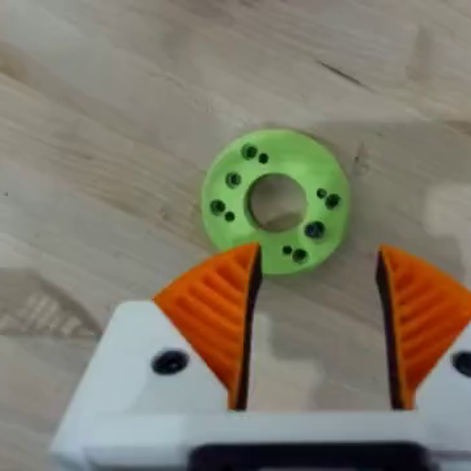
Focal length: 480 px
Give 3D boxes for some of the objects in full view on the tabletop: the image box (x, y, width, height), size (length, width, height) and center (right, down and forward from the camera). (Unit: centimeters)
- green ring: [201, 130, 150, 145]; [8.6, 8.1, 2.1]; [2.6, -2.2, 29.3] cm

